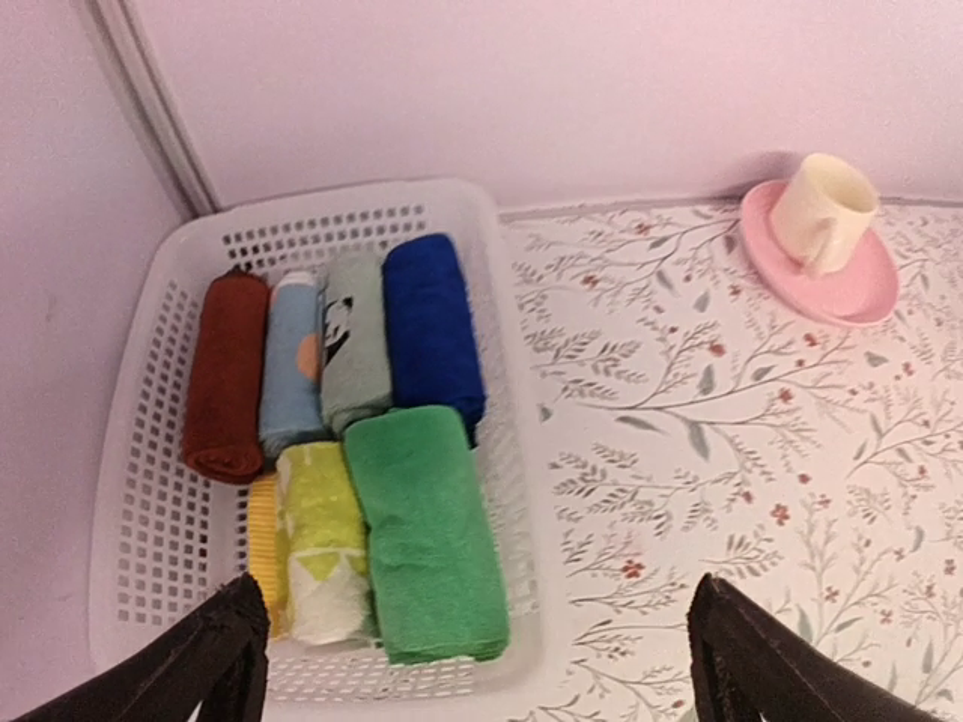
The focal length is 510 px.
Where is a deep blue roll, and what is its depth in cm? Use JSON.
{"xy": [432, 349], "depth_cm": 32.6}
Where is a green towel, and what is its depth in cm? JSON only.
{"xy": [437, 572], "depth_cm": 25.0}
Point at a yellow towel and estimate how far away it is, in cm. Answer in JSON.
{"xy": [265, 530], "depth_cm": 29.7}
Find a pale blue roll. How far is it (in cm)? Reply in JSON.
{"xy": [289, 420], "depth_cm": 32.0}
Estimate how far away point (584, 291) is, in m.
0.443
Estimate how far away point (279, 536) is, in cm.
29.1
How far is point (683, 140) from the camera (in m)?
0.447
